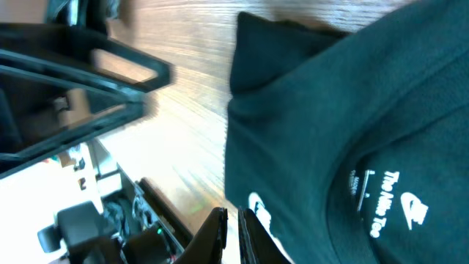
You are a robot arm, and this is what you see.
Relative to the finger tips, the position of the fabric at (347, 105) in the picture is higher.
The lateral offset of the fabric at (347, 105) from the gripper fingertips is 0.06 metres right.
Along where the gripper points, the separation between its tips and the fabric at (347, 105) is 0.04 metres.
